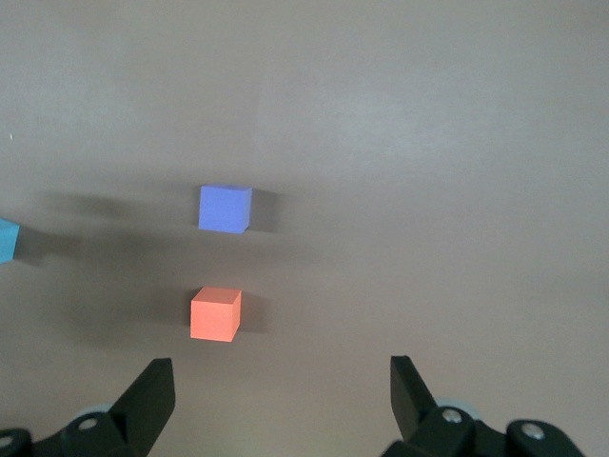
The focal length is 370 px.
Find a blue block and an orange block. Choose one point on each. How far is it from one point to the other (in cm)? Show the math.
Blue block: at (8, 239), depth ≈ 57.0 cm
Orange block: at (216, 312), depth ≈ 53.9 cm
Difference across the image ≈ 35.1 cm
Depth difference = 57.0 - 53.9 = 3.1 cm
Distance = sqrt(difference across the image^2 + depth difference^2) = sqrt(35.1^2 + 3.1^2) = 35.2 cm
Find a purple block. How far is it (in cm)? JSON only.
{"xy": [225, 208], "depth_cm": 50.3}
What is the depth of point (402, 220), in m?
0.558
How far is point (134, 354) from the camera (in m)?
0.629
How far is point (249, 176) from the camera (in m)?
0.554
